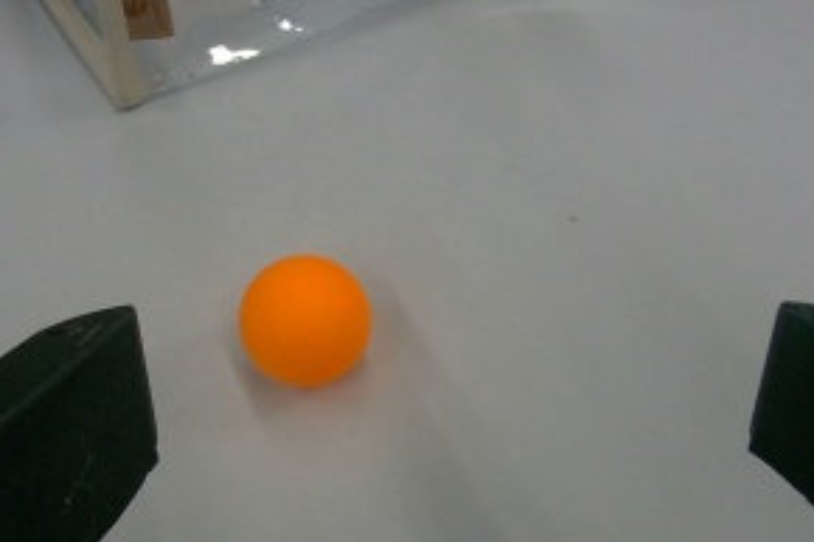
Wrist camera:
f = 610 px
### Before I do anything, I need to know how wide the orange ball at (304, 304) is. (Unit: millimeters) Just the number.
38

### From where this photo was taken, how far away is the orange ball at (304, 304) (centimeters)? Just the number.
17.3

